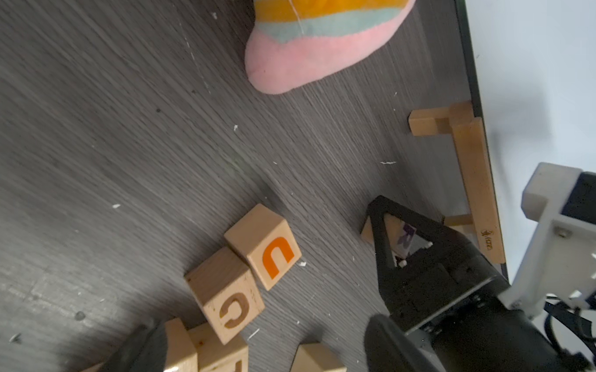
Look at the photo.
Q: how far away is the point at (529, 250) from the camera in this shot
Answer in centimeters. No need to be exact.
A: about 19 cm
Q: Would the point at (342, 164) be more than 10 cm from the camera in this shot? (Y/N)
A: Y
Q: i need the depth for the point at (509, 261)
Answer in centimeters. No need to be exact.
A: about 38 cm
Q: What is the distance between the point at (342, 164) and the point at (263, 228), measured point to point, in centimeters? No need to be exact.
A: about 10 cm
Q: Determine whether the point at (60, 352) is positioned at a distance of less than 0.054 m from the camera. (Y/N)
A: N
